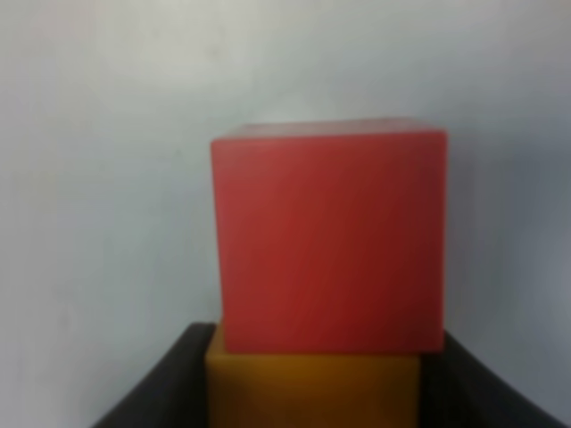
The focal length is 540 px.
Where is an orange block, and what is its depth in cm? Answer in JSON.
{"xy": [312, 388], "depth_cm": 9.9}
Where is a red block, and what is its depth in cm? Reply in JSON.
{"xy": [330, 259], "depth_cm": 9.2}
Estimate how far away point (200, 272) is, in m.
0.13
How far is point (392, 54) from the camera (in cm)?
12.2
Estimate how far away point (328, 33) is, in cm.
12.1
